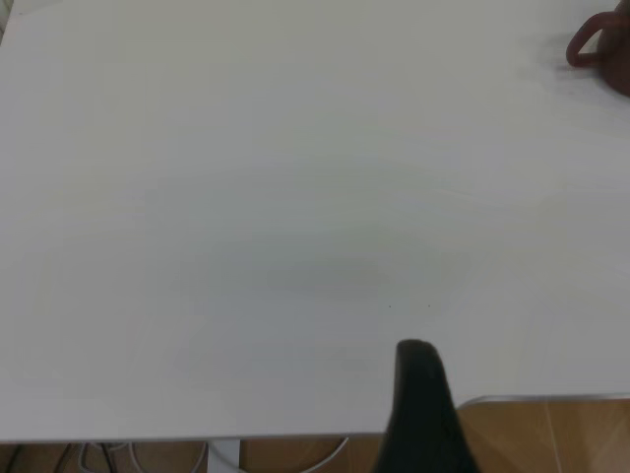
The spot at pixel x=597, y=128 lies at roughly 0.558 m from the camera.
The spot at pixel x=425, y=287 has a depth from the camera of 0.497 m.
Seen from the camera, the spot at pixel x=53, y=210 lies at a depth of 0.536 m.
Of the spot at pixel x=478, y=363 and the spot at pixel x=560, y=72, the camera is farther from the spot at pixel x=560, y=72.
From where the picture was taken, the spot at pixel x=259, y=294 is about 0.498 m away.
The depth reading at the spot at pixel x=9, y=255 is 0.519 m.
